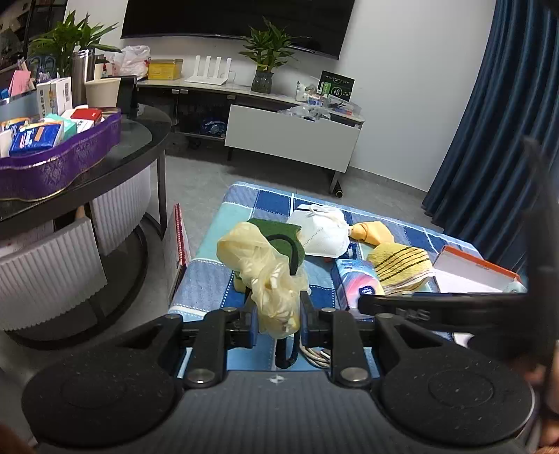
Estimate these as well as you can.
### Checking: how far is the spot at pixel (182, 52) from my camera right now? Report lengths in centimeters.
It's about 117.8 centimeters away.

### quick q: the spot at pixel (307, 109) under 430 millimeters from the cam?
no

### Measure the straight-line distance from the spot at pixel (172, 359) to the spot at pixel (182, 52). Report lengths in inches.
Close to 66.5 inches.

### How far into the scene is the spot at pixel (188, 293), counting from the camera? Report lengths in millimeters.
246 millimeters.

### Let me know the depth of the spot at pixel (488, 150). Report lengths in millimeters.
Depth: 991 millimeters.

